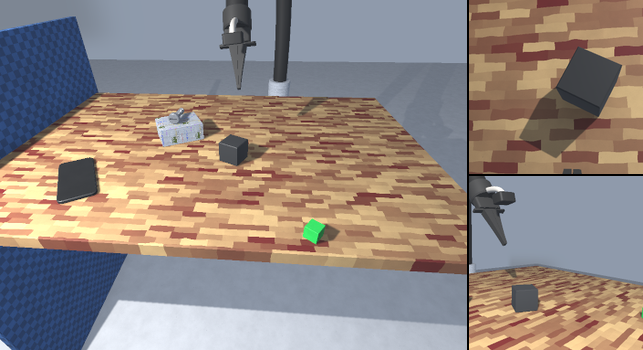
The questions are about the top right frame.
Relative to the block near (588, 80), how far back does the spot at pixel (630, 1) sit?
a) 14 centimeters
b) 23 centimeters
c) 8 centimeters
c) 8 centimeters
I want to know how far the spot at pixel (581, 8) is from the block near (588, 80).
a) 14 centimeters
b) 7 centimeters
a) 14 centimeters
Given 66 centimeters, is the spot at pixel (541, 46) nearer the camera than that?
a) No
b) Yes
b) Yes
